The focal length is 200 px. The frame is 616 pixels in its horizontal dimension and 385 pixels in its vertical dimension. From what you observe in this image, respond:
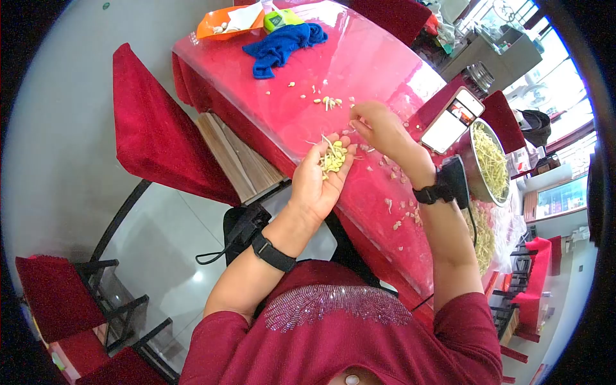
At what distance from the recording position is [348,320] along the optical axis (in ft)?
0.651

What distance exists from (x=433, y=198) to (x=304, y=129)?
9.46 inches

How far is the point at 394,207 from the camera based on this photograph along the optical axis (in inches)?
12.82

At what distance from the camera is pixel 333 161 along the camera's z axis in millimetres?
290

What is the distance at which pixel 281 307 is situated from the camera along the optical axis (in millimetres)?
226

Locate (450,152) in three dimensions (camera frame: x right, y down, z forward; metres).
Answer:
(0.366, -0.110, 0.374)

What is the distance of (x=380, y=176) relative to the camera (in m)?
0.335

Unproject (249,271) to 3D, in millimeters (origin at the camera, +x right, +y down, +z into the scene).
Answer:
(-70, 99, 243)

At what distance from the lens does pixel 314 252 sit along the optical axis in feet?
3.329

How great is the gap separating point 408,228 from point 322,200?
0.609ft

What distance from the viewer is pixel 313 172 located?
0.259 metres

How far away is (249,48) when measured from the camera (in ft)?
1.135

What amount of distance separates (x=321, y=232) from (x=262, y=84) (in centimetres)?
81.2

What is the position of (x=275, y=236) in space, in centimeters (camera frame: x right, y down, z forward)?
(-3.5, 5.2, 25.5)

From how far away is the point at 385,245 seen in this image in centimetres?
31.4
